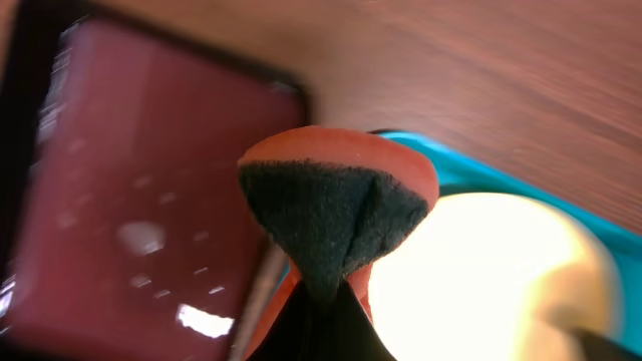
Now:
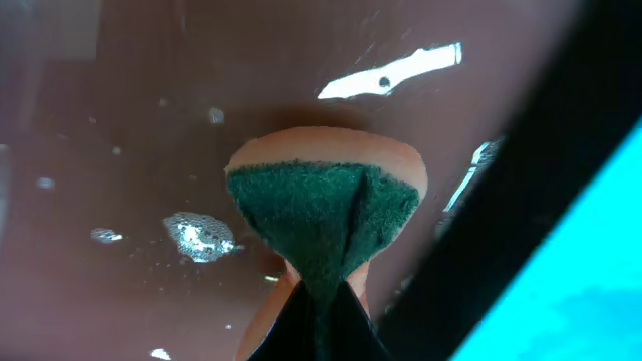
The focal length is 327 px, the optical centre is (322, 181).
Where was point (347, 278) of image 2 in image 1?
on the gripper
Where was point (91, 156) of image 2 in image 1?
[93, 197]
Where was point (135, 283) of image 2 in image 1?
[110, 268]
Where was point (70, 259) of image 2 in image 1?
[78, 253]
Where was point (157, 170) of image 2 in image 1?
[124, 203]
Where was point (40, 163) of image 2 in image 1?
[70, 201]
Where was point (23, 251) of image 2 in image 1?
[56, 249]
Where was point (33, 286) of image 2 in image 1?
[58, 270]
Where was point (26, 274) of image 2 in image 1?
[55, 263]
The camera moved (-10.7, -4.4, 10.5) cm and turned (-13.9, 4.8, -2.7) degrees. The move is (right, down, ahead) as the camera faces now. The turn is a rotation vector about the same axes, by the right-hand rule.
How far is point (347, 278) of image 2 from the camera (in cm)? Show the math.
Match in image 1: it moves with the camera, so can't triangulate
Depth by eye ≈ 8.9 cm
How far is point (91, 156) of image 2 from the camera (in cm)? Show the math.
Match in image 1: (93, 197)
Lens distortion: small
Without the rotation = (93, 197) rotated by (13.9, -4.8, 2.7) degrees = (45, 103)
Parallax in y = 103 - 156 = -53 px
Pixels from centre = 103 - 181 = -78 px
Depth = (focal length · move down - pixels from centre · move ahead) / parallax = (327 · (-4.4) - (-78) · 10.5) / (-53) = (-1438.8 - (-819)) / (-53) = -619.8 / (-53) = 11.7 cm
